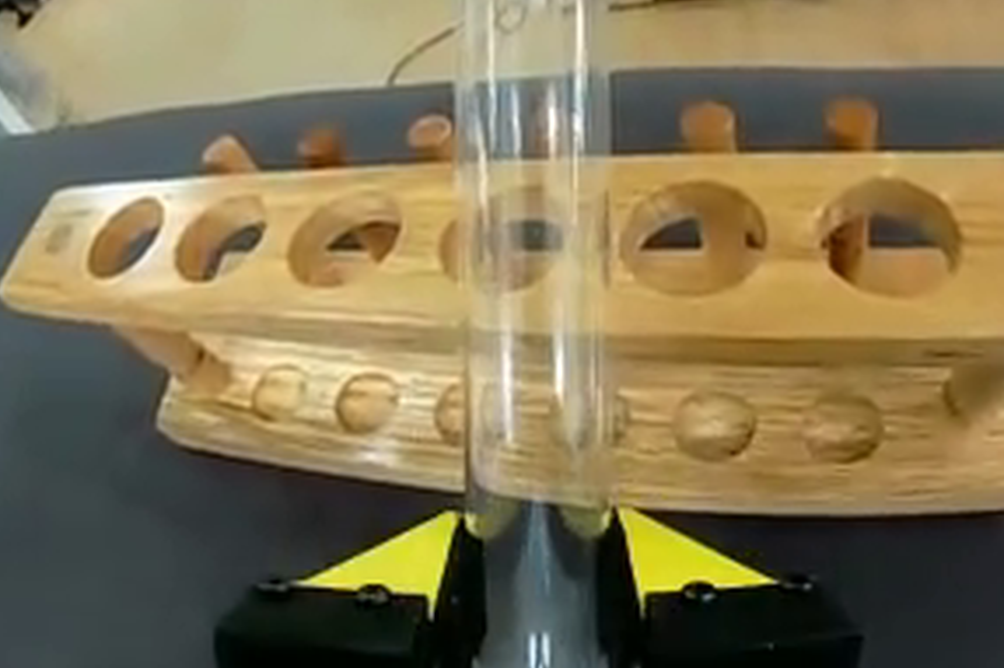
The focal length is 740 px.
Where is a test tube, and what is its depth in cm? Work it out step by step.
Position in the image: (529, 257)
Endpoints: (467, 375), (606, 375)
Size in pixels = 606 - 467 = 139 px
True size ≈ 2.0 cm
Depth = focal length · true size / size in pixels = 740 · 2.0 / 139 = 10.6 cm
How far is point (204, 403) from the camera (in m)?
0.198
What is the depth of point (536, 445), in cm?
10.2
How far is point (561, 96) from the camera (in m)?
0.108
